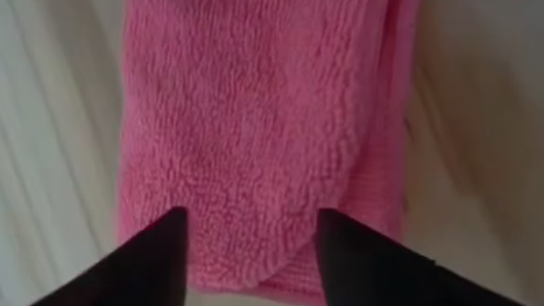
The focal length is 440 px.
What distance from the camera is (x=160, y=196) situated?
0.484ft

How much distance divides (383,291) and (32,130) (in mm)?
202

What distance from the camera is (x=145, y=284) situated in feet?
0.216

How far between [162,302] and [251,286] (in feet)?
0.227

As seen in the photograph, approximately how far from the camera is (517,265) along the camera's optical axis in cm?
14.2

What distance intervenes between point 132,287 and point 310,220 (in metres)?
0.074

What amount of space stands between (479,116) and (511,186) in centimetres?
2.3

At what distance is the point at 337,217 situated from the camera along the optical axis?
100 millimetres

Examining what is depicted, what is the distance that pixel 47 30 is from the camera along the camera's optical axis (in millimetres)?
203

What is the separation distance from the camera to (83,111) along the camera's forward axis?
200mm

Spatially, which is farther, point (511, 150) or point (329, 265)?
point (511, 150)

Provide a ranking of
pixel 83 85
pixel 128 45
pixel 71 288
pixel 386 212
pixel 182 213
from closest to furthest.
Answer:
pixel 71 288 < pixel 182 213 < pixel 386 212 < pixel 128 45 < pixel 83 85

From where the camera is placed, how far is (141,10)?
14.7 cm

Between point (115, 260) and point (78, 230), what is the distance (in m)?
0.156

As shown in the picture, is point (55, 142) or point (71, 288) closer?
point (71, 288)

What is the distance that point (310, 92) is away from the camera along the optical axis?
12.9 cm

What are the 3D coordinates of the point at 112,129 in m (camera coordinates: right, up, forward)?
(-0.073, 0.011, 0.194)

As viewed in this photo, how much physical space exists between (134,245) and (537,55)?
0.122 metres

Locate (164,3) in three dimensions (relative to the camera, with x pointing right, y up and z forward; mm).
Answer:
(-36, 50, 144)

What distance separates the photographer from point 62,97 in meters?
0.204

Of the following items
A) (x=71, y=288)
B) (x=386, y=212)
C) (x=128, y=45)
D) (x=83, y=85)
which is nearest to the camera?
(x=71, y=288)

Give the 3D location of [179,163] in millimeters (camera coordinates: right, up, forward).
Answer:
(-31, -3, 144)
